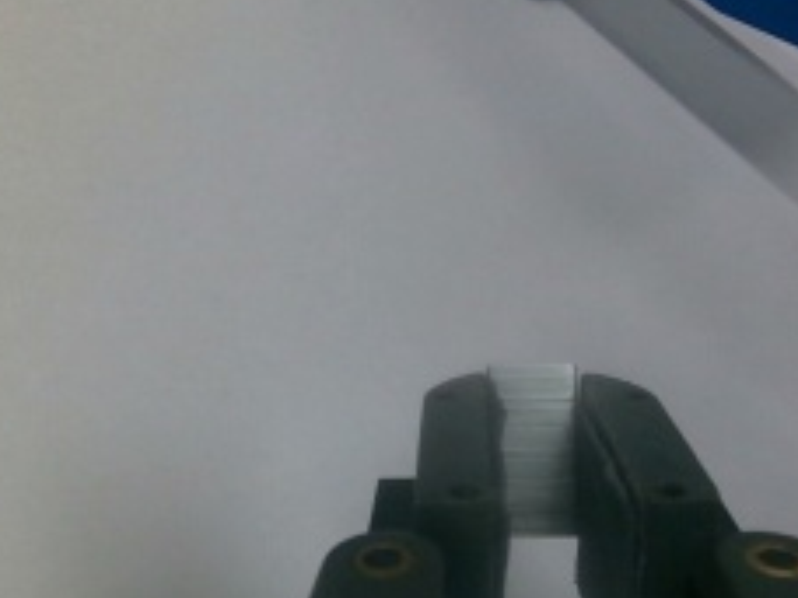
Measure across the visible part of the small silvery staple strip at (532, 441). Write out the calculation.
Actual size ≈ 2.0 cm
Opposite edges: (532, 365), (532, 533)
Apparent size = 533 - 365 = 168 px
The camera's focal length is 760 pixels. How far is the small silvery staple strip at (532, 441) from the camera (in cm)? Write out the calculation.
Depth = focal length * actual size / apparent size = 760 * 2.0 / 168 = 9.0 cm
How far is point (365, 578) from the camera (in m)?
0.068
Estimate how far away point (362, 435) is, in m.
0.161
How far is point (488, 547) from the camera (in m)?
0.073
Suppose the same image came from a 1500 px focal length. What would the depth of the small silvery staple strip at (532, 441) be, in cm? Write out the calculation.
Depth = focal length * actual size / apparent size = 1500 * 2.0 / 168 = 17.9 cm
